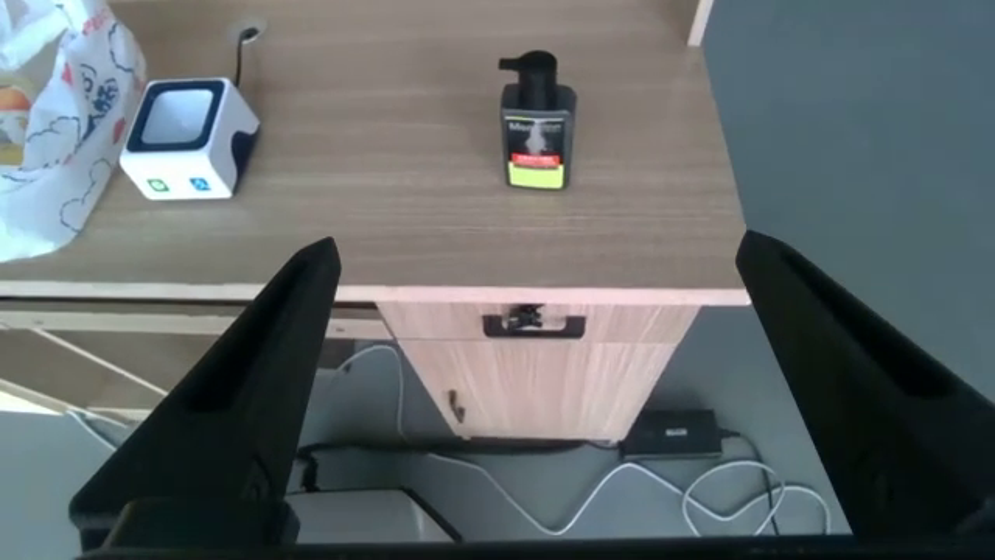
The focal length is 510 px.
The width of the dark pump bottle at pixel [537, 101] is 6.0 centimeters.
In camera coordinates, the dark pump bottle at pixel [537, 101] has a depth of 41.3 centimeters.
